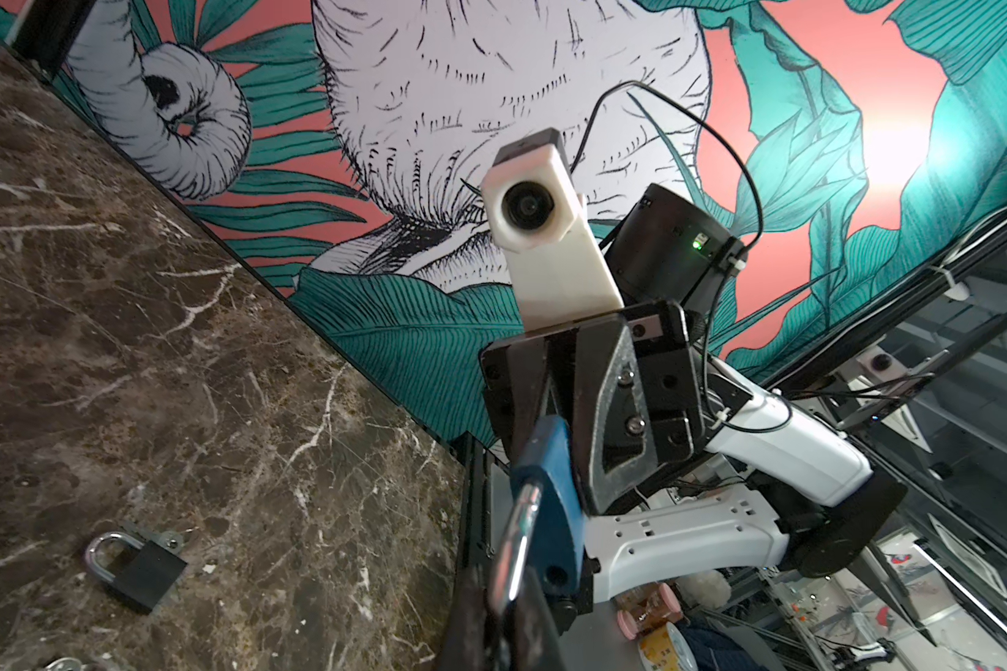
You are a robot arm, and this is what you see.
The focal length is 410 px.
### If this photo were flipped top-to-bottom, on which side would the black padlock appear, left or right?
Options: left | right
left

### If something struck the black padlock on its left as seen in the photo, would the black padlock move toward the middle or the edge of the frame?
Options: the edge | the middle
the middle

